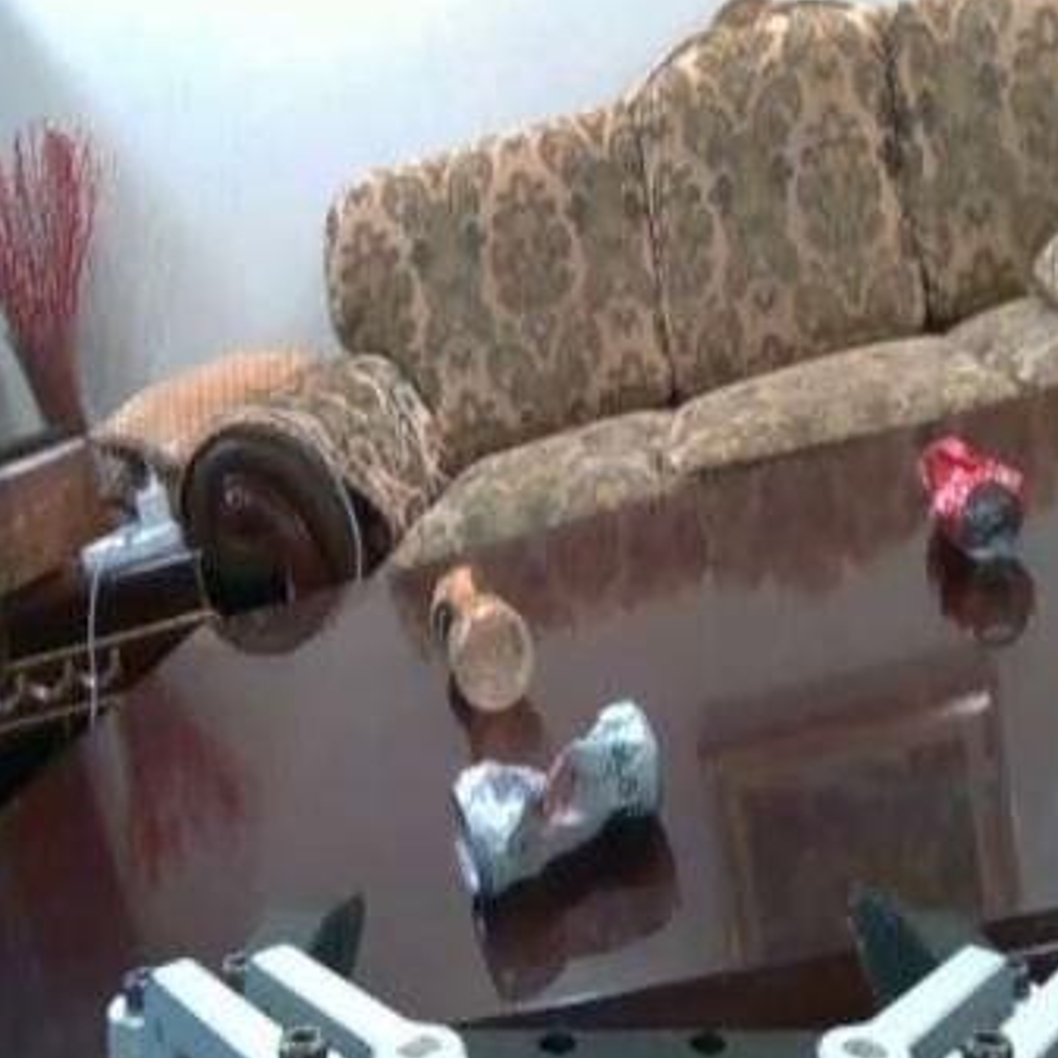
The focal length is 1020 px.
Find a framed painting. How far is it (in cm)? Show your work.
Location: (864, 783)
Edge pixels: (723, 837), (1002, 777)
Size in the image = sqrt((1002 - 723)^2 + (837 - 777)^2) = 285 px
Physical size ≈ 15.7 cm
Distance = focal length * physical size / size in the image = 1020 * 15.7 / 285 = 56.2 cm
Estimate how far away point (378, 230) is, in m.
2.310
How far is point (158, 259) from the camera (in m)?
2.703
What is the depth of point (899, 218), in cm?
211.3
